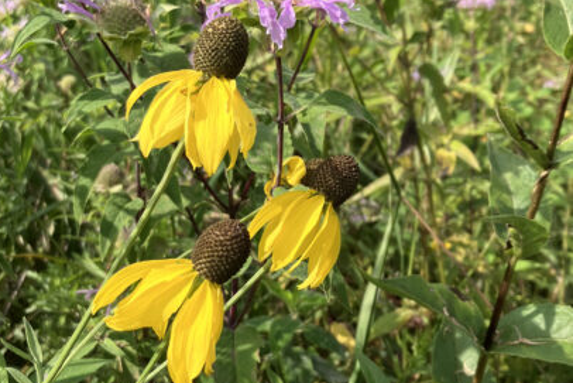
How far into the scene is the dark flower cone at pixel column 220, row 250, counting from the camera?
358 mm
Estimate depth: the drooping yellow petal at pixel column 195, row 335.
354 mm
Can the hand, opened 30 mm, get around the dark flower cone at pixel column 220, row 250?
yes
